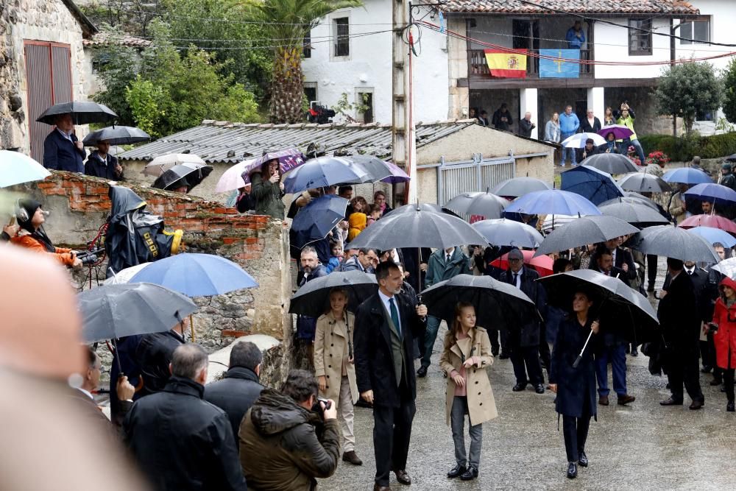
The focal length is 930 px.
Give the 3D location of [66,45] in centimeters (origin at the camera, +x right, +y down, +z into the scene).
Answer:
(-505, -335, 1550)

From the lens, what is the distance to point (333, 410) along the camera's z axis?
18.5ft

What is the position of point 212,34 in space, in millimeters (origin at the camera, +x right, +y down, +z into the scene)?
(-5494, -7429, 32656)

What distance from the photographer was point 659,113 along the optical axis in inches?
1389

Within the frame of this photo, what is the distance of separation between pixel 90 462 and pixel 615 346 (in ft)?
25.9

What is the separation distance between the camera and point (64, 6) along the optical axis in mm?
15555

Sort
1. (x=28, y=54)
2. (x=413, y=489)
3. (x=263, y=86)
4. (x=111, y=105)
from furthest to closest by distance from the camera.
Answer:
(x=263, y=86)
(x=111, y=105)
(x=28, y=54)
(x=413, y=489)

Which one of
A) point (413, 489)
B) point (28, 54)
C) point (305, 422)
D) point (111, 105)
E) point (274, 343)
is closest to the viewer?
point (305, 422)

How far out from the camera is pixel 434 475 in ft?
27.1

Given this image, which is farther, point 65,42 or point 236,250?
point 65,42

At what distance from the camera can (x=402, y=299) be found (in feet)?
25.2

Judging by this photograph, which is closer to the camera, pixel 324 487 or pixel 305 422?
pixel 305 422

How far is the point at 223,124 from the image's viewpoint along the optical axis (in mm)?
22250

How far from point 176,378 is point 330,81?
33.6m

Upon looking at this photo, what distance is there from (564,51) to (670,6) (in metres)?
4.84

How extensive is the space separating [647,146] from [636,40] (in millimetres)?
6794

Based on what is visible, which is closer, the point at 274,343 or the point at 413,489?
the point at 413,489

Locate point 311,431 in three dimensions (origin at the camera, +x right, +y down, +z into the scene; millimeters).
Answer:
(-319, 1050, 5238)

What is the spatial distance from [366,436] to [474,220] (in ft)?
27.2

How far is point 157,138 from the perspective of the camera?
25688 millimetres

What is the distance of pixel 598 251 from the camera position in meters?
11.0

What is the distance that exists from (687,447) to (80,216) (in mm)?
6717

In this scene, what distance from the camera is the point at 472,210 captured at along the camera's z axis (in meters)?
14.4
